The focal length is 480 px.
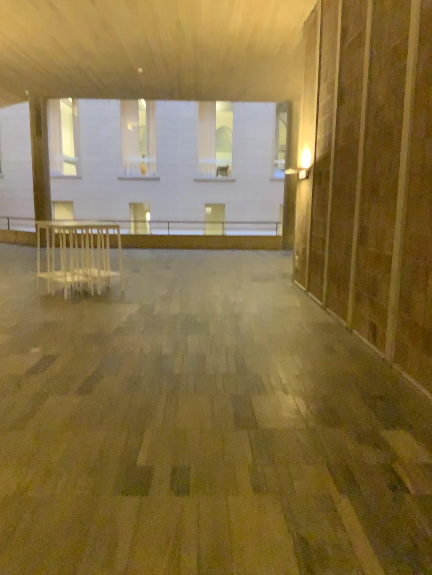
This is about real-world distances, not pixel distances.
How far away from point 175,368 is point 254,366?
76 centimetres

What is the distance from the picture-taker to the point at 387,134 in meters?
4.54

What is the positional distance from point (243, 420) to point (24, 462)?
1489 millimetres

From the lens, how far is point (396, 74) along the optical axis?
434 cm

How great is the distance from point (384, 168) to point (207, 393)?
2713 millimetres

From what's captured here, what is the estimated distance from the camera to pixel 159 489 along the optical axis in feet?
8.67

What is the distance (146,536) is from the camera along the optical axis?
227 cm

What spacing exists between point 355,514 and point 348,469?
16.9 inches

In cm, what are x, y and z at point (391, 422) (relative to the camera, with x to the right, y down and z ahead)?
(128, 103, 350)

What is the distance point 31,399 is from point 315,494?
2.33 metres

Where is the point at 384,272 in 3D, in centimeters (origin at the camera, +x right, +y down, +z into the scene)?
(166, -9, 472)

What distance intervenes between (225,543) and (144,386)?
6.66 ft

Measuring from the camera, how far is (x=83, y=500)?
99.6 inches

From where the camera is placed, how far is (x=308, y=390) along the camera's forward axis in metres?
4.08

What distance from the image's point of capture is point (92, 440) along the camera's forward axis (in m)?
3.18

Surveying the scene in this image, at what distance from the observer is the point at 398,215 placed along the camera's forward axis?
4.41 meters

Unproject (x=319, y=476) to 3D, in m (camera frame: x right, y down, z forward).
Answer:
(0.61, 1.14, 2.81)

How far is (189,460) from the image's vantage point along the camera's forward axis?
9.69ft
